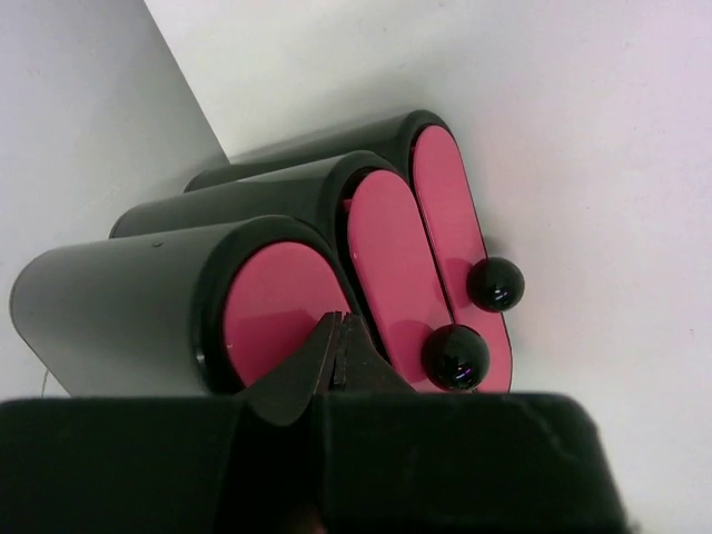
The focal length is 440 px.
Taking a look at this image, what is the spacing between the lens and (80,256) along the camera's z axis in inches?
7.47

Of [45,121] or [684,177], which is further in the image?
[45,121]

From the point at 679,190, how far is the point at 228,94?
0.28 meters

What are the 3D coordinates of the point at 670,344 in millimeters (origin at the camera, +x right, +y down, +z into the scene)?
(167, 41, 232)

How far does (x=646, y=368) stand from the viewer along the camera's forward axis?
248 mm

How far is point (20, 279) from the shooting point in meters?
0.22

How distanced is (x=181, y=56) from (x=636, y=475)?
17.14 inches

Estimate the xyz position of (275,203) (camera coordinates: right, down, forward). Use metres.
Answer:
(-0.033, -0.025, 0.170)

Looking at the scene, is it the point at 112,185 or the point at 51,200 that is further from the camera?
the point at 112,185

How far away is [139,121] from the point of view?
37.2cm

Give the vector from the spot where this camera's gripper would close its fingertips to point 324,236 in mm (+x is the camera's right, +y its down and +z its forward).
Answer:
(-6, -29, 3)

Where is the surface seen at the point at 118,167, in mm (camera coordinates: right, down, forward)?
(-202, -83, 361)

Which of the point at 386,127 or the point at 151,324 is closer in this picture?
the point at 151,324

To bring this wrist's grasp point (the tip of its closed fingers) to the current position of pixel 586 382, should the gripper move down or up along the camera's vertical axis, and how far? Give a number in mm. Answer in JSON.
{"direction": "down", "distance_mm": 55}

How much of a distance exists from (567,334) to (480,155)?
123 mm

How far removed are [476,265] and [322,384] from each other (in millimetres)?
169

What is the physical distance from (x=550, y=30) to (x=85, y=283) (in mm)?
218

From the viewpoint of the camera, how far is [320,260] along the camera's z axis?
14.6 cm

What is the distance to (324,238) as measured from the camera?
0.15 metres

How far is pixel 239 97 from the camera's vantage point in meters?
0.30

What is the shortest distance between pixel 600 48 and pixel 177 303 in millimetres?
191

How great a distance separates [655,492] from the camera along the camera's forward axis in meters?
0.29

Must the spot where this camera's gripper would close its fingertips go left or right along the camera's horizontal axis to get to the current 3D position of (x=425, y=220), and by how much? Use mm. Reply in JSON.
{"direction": "right", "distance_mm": 37}

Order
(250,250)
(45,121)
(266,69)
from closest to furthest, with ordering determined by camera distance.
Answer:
(250,250) → (266,69) → (45,121)

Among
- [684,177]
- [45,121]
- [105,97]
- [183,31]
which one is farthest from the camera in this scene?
[105,97]

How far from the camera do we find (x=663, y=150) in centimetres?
18.7

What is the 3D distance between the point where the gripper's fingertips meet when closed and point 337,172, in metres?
0.06
